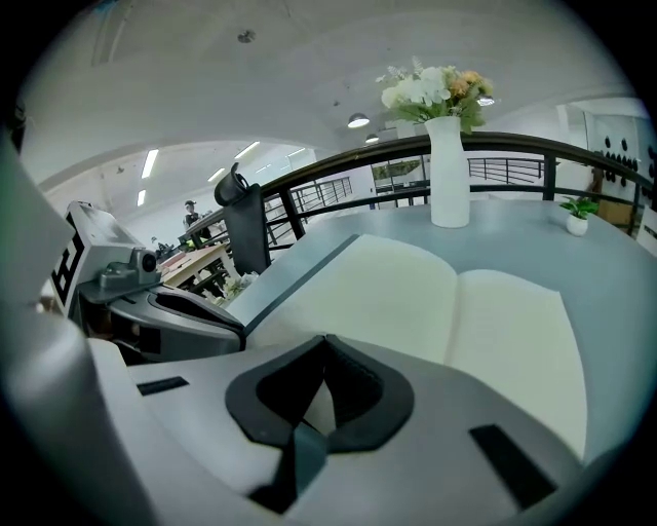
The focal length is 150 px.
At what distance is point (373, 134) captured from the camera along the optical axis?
4353 millimetres

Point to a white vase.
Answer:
[448,170]

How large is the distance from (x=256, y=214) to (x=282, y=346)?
73.0cm

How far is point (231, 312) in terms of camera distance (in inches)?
9.99

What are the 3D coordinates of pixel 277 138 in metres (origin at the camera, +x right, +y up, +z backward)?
(-1.119, 2.752, -2.852)

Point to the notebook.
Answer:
[453, 298]

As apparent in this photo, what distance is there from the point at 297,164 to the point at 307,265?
216.03 inches

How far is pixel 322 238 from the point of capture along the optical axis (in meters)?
0.449

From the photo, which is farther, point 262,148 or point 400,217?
point 262,148

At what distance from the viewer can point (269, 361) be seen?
0.067m

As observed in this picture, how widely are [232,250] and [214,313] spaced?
3.290ft

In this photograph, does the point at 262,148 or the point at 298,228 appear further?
the point at 262,148

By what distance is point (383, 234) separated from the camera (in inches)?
14.04

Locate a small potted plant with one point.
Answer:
(577, 213)

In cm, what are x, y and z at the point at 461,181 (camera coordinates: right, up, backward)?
(27.9, 16.6, -24.3)

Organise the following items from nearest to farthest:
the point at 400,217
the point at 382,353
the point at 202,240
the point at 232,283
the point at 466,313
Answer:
the point at 382,353
the point at 466,313
the point at 400,217
the point at 232,283
the point at 202,240

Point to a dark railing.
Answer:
[503,142]

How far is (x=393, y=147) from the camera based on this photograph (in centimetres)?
51.7

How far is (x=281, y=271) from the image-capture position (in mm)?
341

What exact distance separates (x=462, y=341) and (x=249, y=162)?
20.695ft

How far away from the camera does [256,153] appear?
4372 mm
